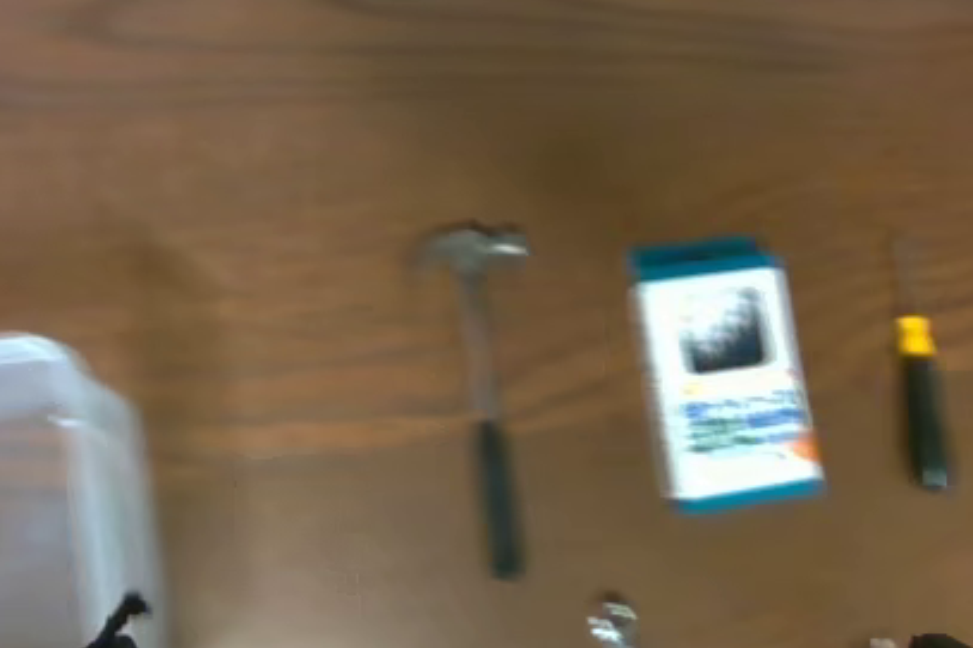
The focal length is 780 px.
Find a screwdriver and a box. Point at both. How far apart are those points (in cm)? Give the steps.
Screwdriver: pixel (916, 345), depth ≈ 43.9 cm
Box: pixel (708, 295), depth ≈ 41.4 cm
Difference across the image ≈ 12.7 cm
Depth difference = 43.9 - 41.4 = 2.5 cm
Total distance = √(difference across the image² + depth difference²) = √(12.7² + 2.5²) = 12.9 cm
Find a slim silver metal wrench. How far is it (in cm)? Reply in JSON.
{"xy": [613, 622], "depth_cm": 40.9}
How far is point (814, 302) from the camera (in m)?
0.45
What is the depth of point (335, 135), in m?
0.42
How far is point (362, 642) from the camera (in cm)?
39.3
